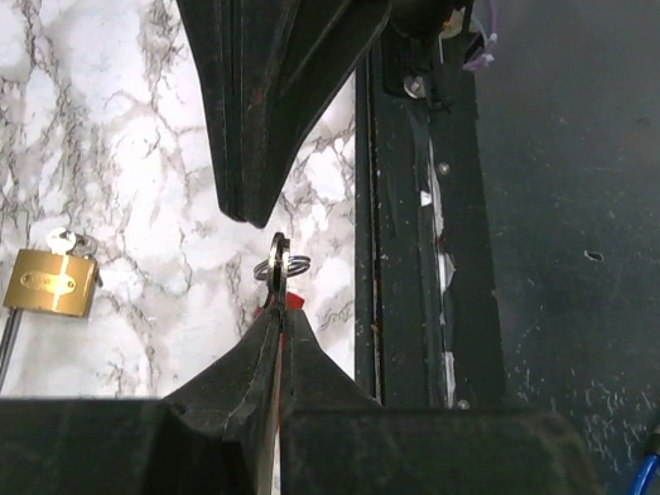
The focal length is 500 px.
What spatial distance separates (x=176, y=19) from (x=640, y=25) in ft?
2.135

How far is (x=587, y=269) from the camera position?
55.1 cm

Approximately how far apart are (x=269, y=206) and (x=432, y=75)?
18.68 inches

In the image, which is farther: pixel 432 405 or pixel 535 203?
pixel 535 203

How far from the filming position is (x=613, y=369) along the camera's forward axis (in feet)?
1.702

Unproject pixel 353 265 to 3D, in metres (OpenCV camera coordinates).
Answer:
(0.022, 0.017, 0.462)

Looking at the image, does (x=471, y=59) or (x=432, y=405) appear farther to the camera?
(x=471, y=59)

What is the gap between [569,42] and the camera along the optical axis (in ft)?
2.198

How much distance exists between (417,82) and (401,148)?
3.30 inches

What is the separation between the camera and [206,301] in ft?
1.331

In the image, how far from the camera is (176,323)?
39.2cm

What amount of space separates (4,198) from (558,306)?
0.526 m

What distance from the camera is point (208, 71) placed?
0.387 feet

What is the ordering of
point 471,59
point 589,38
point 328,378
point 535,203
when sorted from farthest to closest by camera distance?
point 589,38
point 471,59
point 535,203
point 328,378

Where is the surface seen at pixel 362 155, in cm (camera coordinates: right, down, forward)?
(3.3, -9.3, 50.8)

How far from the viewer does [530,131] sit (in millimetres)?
591

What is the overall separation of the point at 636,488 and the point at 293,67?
52.4cm

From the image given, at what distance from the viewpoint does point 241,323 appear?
1.343 feet

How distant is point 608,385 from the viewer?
51.0 centimetres

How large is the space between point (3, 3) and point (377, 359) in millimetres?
466

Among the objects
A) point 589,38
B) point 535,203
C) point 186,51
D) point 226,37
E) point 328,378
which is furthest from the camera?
point 589,38

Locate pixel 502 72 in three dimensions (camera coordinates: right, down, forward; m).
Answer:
(0.208, -0.211, 0.609)
